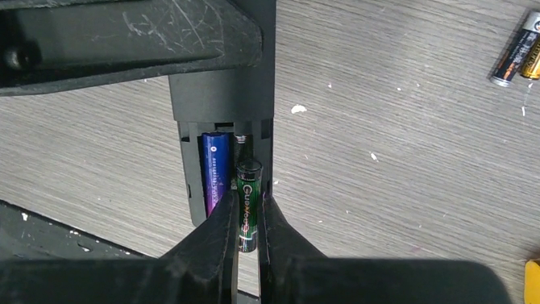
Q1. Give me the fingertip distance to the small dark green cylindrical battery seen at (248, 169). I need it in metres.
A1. about 0.020 metres

